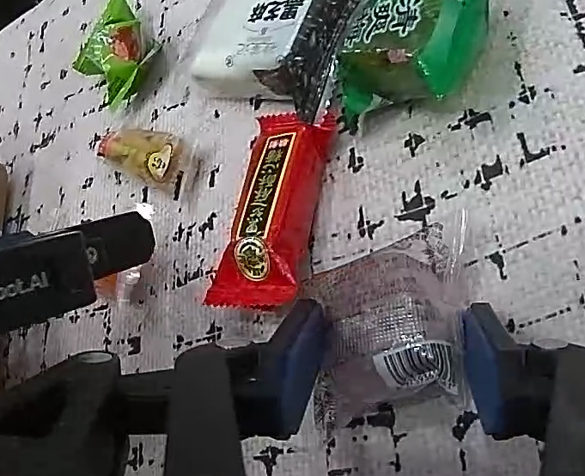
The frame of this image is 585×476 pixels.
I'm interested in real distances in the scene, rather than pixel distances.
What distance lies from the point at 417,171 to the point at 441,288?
58mm

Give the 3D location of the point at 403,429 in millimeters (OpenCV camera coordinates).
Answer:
(29, 52, 168)

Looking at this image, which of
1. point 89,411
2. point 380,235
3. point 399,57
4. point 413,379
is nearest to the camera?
point 89,411

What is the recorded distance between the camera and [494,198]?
0.565ft

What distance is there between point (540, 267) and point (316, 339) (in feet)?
0.22

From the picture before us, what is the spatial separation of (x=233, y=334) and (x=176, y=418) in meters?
0.13

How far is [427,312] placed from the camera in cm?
13.6

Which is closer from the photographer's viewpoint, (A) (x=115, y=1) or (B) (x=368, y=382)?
(B) (x=368, y=382)

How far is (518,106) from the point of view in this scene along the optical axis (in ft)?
0.57

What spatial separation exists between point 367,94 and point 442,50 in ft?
0.12

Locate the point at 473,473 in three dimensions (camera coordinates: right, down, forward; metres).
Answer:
(0.044, 0.062, 0.153)

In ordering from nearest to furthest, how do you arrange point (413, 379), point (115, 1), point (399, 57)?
point (413, 379) < point (399, 57) < point (115, 1)

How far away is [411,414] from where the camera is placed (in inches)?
6.59

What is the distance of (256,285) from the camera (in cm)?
19.8

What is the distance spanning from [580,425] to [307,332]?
0.06m

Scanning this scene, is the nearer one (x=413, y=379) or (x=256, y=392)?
(x=256, y=392)

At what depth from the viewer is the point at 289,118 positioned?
20.9 centimetres

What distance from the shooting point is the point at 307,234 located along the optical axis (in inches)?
8.04

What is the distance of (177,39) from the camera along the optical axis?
0.29m

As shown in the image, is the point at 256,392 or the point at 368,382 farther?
the point at 368,382

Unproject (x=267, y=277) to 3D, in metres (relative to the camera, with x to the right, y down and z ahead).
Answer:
(-0.008, 0.012, 0.196)

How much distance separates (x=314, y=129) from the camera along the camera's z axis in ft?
0.67

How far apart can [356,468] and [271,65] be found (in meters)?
0.13
